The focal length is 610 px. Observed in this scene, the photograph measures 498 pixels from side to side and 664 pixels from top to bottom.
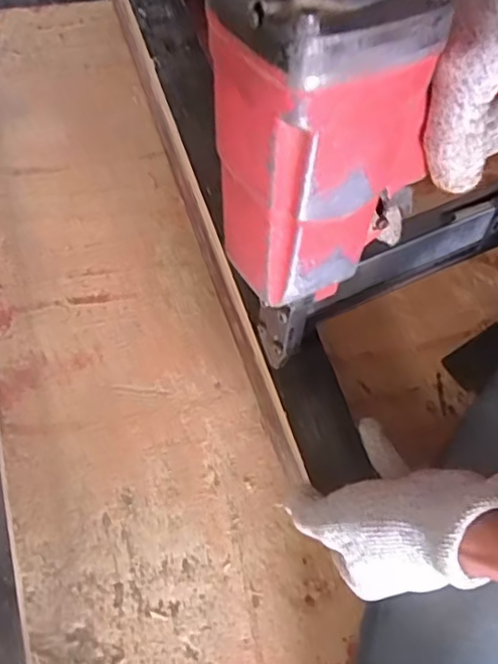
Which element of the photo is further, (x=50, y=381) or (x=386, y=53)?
(x=50, y=381)

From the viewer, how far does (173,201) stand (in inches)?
21.15

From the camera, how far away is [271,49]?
217mm

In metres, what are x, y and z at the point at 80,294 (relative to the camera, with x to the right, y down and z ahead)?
(-0.140, -0.030, 0.502)

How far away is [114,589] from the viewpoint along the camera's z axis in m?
0.430

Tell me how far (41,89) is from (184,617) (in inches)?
18.66

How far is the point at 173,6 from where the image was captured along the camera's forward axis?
1.780ft

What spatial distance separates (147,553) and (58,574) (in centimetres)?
6.7

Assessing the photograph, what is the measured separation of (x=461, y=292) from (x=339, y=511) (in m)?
0.264

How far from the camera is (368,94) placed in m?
0.235

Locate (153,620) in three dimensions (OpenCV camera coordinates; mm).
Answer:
(-70, 212, 426)

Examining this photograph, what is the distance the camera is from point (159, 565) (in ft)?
1.437

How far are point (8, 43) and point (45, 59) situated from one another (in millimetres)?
40

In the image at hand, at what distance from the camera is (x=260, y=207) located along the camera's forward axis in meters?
0.274

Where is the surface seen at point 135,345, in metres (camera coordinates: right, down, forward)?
(-0.093, 0.012, 0.492)

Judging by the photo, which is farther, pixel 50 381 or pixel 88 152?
pixel 88 152

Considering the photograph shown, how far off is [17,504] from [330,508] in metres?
0.242

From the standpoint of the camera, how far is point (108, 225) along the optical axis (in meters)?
0.523

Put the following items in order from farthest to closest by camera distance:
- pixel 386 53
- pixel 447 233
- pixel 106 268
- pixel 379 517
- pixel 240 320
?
pixel 106 268
pixel 240 320
pixel 447 233
pixel 379 517
pixel 386 53

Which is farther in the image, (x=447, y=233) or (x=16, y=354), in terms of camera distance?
(x=16, y=354)

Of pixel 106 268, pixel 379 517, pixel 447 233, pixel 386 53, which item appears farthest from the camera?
pixel 106 268

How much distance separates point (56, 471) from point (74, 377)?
7.5 centimetres

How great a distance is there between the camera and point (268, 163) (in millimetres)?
252
